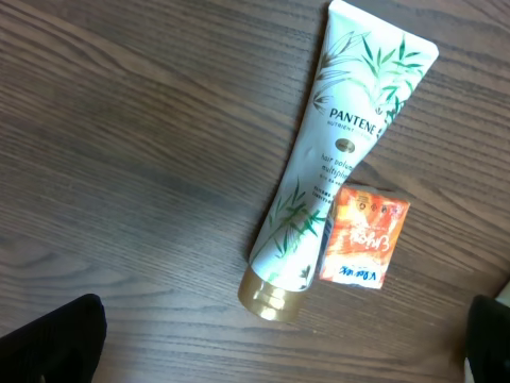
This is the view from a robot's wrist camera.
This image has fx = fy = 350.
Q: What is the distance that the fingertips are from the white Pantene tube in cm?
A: 13cm
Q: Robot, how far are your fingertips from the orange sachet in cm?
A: 17cm
